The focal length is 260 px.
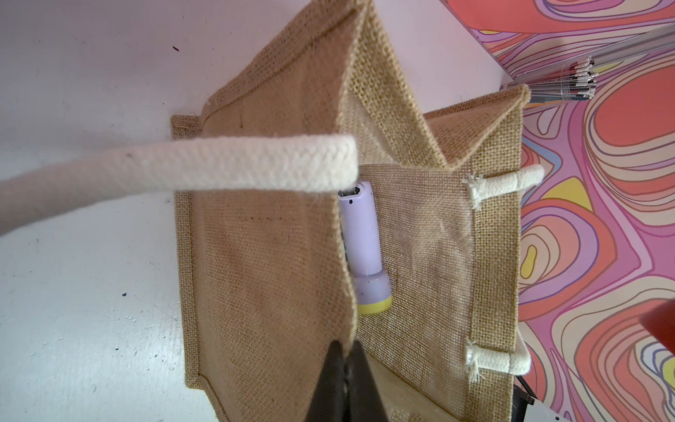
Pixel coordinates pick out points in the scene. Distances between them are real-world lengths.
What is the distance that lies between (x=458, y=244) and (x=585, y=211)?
68.8 centimetres

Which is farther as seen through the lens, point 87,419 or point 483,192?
point 87,419

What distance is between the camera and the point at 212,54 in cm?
26.7

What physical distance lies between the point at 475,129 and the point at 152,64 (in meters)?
0.28

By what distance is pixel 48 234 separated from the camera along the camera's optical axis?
0.666 ft

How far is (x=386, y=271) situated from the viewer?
27.3 centimetres

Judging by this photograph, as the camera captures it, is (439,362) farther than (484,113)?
Yes

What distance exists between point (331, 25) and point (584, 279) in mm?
874

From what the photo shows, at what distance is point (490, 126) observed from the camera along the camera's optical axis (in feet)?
0.48

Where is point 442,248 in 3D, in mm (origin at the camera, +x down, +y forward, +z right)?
(32, 229, 93)

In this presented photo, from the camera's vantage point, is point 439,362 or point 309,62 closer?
point 309,62

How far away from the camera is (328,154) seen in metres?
0.07

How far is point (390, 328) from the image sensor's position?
26.9 centimetres

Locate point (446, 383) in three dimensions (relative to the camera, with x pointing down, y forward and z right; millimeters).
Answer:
(140, 223, 95)

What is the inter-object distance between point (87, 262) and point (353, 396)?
0.843 feet

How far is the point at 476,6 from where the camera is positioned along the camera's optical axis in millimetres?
563

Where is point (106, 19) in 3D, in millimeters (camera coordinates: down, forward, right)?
(-149, 218, -192)

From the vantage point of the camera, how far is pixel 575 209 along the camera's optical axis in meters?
0.67

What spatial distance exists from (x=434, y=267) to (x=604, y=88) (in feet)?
2.59

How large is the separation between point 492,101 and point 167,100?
0.28m

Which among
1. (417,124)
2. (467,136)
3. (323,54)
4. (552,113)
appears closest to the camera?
(323,54)

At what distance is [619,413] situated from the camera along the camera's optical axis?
22.99 inches

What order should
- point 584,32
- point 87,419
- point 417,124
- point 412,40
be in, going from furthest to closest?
1. point 584,32
2. point 412,40
3. point 87,419
4. point 417,124
